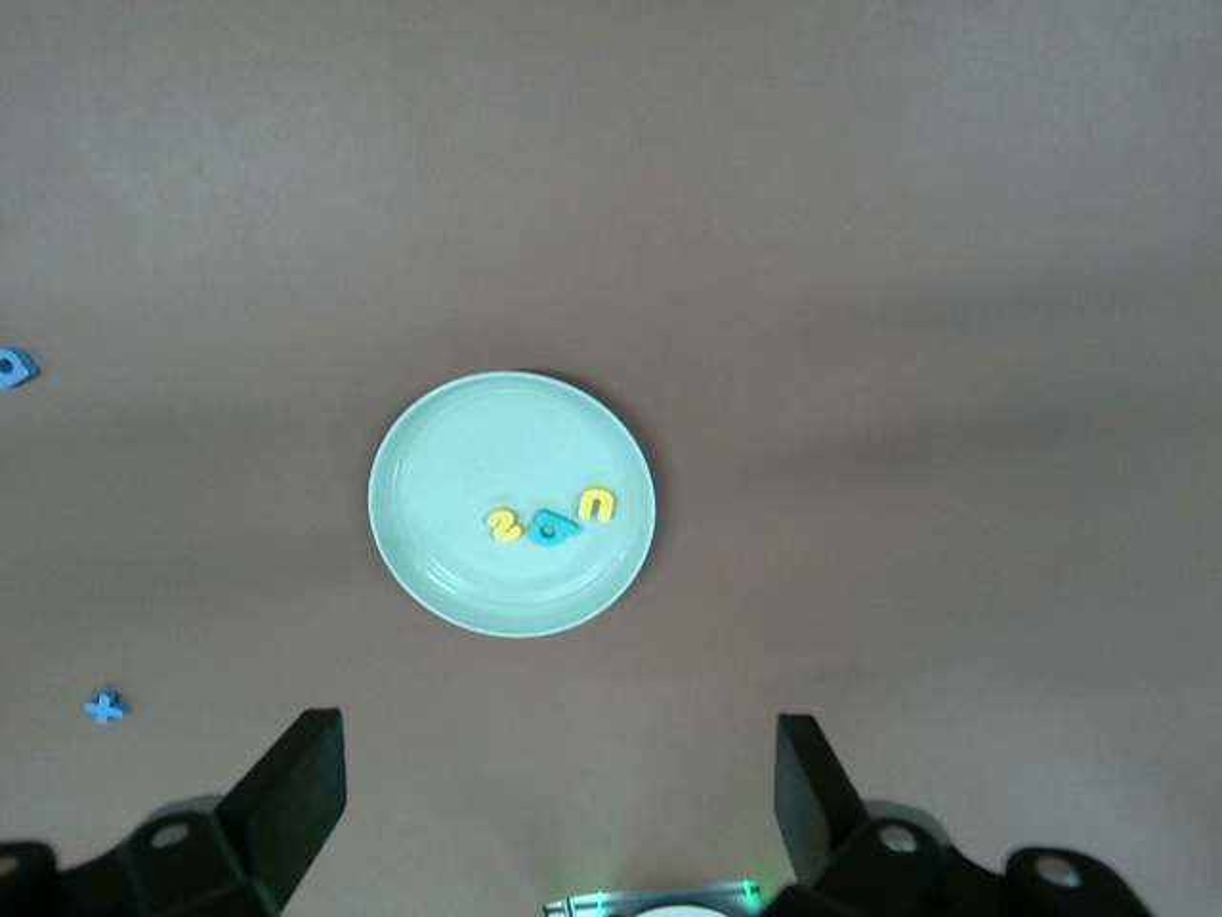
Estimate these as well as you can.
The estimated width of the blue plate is 198mm.
